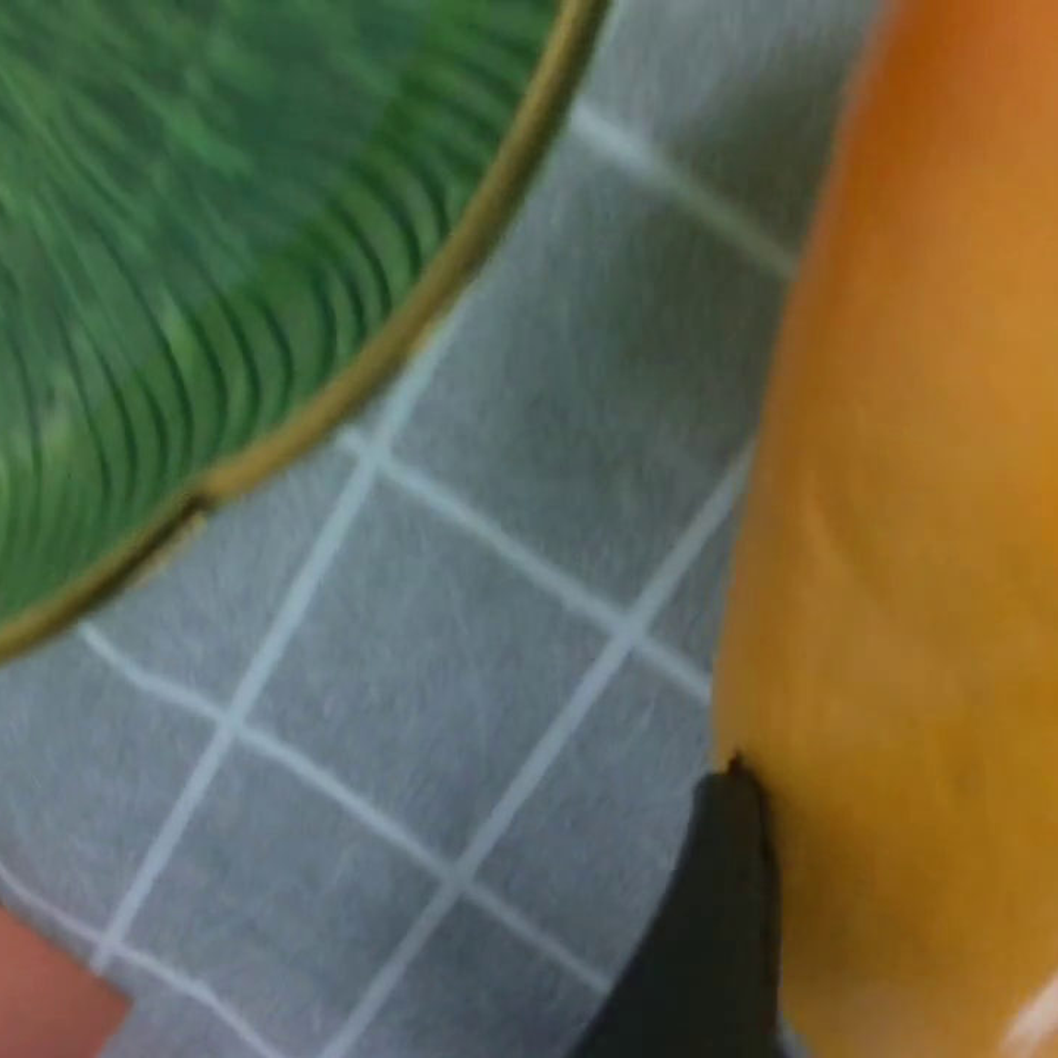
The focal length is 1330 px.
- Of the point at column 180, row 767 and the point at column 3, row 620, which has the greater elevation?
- the point at column 3, row 620
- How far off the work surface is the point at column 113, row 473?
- approx. 2.0 centimeters
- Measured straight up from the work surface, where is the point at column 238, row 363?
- approx. 1.9 centimeters
